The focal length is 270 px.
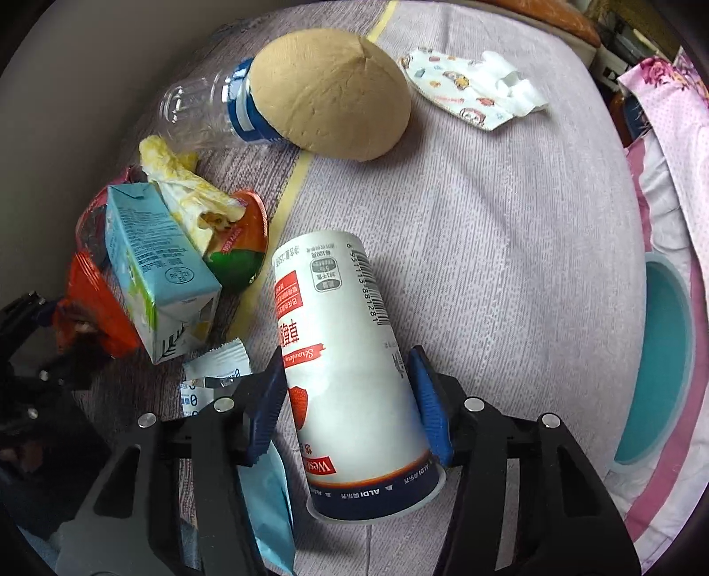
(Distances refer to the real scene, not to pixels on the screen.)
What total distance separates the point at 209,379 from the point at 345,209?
11.3cm

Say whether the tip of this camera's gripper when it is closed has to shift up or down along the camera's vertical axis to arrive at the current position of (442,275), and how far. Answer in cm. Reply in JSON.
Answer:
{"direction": "up", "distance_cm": 4.2}

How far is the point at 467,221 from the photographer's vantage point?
5.25 inches

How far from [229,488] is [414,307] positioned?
109 millimetres

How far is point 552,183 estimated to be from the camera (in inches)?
5.05

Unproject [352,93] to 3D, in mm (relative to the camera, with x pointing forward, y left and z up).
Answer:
(106, -1, 91)

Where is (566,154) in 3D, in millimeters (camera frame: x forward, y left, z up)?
(129, -152, 92)

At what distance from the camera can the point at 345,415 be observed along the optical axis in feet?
0.259

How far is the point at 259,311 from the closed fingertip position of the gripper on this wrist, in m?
0.057

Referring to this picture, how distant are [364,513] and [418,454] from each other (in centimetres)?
2.8

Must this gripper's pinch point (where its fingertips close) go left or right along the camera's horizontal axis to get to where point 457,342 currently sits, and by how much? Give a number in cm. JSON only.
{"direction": "right", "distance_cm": 5.1}

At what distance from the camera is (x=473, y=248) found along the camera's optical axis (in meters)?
0.130

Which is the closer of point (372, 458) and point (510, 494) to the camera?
point (372, 458)

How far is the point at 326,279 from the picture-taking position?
0.097 meters

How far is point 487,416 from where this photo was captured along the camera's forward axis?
0.067 metres

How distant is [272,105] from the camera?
0.108m

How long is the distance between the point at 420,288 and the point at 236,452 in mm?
106

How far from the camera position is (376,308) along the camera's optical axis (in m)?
0.100

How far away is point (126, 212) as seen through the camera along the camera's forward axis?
0.114 m

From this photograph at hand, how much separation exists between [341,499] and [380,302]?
7.4 centimetres

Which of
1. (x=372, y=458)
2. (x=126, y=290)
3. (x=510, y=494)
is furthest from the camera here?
(x=126, y=290)

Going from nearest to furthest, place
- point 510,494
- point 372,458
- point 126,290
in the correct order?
point 372,458 → point 510,494 → point 126,290

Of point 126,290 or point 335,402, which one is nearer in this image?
point 335,402

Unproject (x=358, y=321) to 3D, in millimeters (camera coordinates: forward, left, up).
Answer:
(93, -3, -12)

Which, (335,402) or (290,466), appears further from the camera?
(290,466)

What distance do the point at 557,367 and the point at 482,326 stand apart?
0.052 meters

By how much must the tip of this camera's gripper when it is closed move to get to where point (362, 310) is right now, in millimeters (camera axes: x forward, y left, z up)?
(-34, -3, 28)
